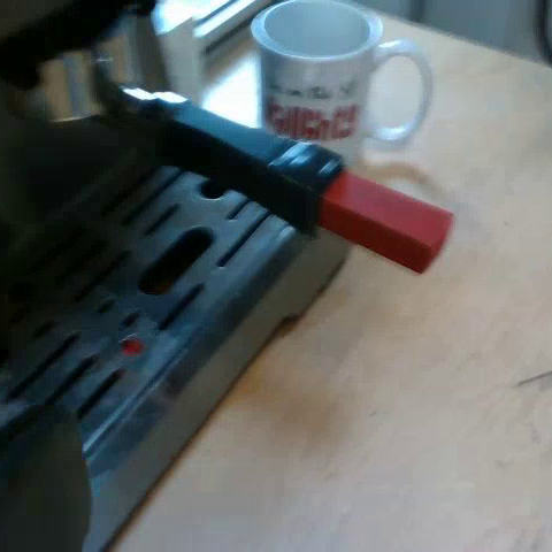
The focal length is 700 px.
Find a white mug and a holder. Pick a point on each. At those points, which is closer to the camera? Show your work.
White mug: at (314, 69), depth ≈ 43.5 cm
Holder: at (234, 155), depth ≈ 26.0 cm
Depths: 26.0 < 43.5
Closer: holder
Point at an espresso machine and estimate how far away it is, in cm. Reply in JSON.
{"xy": [4, 196], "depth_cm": 34.9}
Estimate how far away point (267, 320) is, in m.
0.368
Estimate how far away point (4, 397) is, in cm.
30.3
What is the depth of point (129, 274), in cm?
35.5
